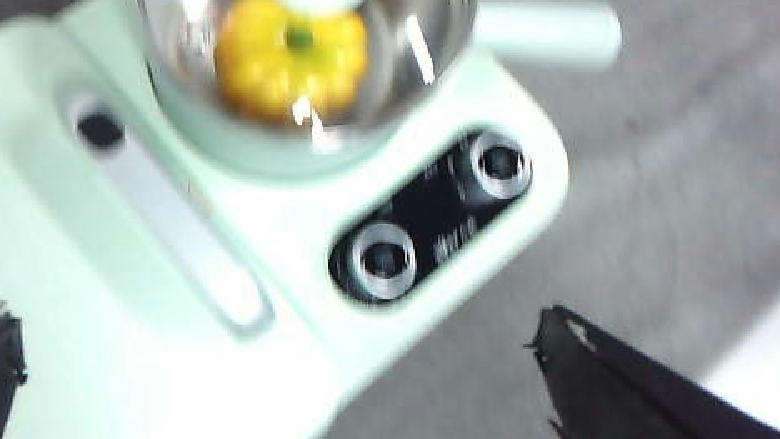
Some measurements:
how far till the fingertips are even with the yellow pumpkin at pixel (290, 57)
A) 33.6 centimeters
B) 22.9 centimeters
B

